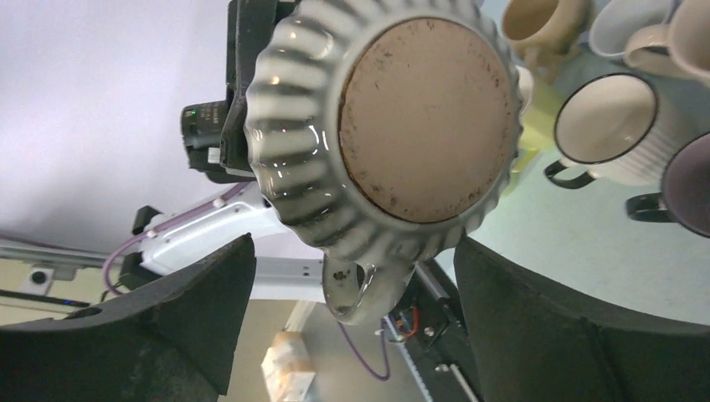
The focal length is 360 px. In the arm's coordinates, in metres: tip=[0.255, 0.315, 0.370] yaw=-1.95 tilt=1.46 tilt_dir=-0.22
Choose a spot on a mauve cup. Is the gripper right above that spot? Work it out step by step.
Mauve cup: at (679, 204)
Going straight down, the gripper lands at: (685, 319)
Offset right in the image ≈ 0.047 m
Offset up in the image ≈ 0.074 m
Image right, in the arm's axes = (cos(yaw), sin(yaw)) = (cos(-1.95), sin(-1.95)) = (-0.370, -0.929)
Image up, in the arm's axes = (-sin(yaw), cos(yaw)) = (0.929, -0.370)
Move = offset right × image right + offset up × image up = 0.047 × (-0.370, -0.929) + 0.074 × (0.929, -0.370) = (0.051, -0.071) m
Goal = tip + move = (0.255, 0.315) + (0.051, -0.071) = (0.306, 0.244) m
Distance to move = √(0.051² + (-0.071)²) = 0.087 m
Lined up (within 0.02 m)? 0.087 ≥ 0.02, so no
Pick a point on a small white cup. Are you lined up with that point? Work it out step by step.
Small white cup: at (622, 129)
Going straight down, the gripper lands at: (685, 319)
Offset right in the image ≈ 0.028 m, ignoring height (the point only appears left of the landing spot because of the viewpoint)
Offset up in the image ≈ 0.174 m
Image right, in the arm's axes = (cos(yaw), sin(yaw)) = (cos(-1.95), sin(-1.95)) = (-0.370, -0.929)
Image up, in the arm's axes = (-sin(yaw), cos(yaw)) = (0.929, -0.370)
Move = offset right × image right + offset up × image up = 0.028 × (-0.370, -0.929) + 0.174 × (0.929, -0.370) = (0.151, -0.090) m
Goal = tip + move = (0.255, 0.315) + (0.151, -0.090) = (0.406, 0.225) m
Distance to move = √(0.151² + (-0.090)²) = 0.176 m
Lined up (within 0.02 m)? 0.176 ≥ 0.02, so no
